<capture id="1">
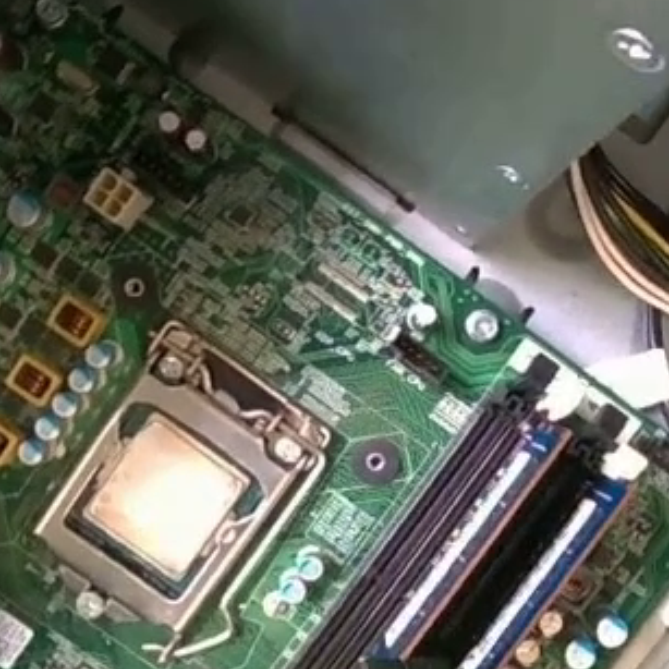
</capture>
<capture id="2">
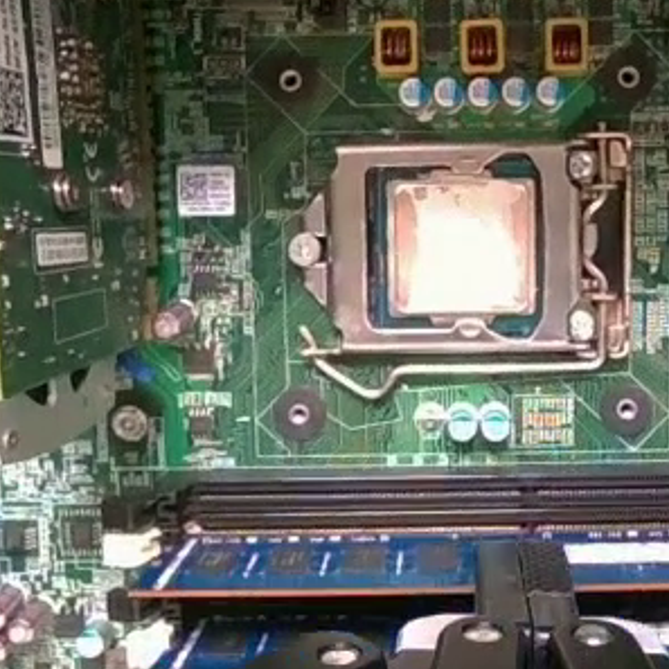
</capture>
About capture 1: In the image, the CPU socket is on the left.
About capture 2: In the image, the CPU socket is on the right.
